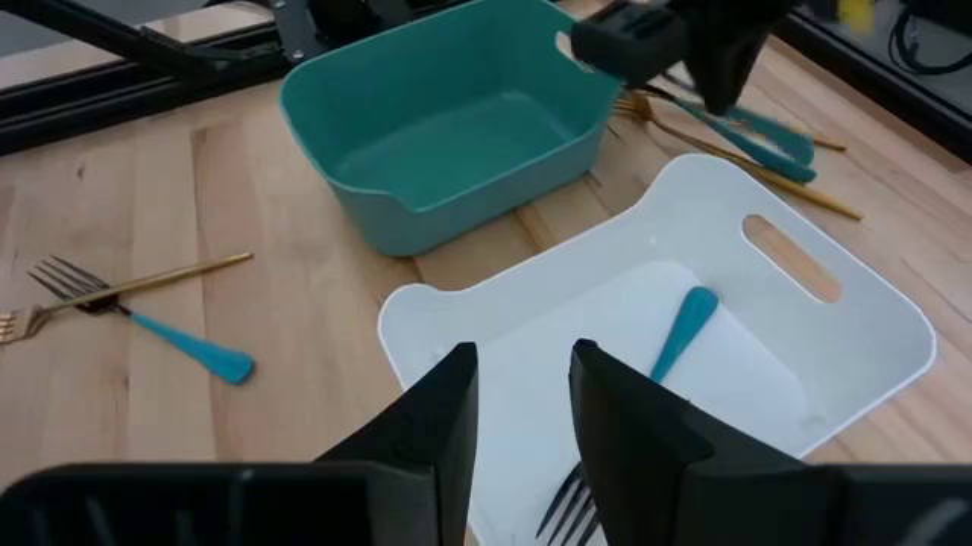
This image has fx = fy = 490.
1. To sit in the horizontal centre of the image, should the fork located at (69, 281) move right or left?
right
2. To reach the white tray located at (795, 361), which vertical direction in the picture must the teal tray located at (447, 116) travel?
down
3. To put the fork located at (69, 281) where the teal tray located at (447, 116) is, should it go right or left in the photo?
right
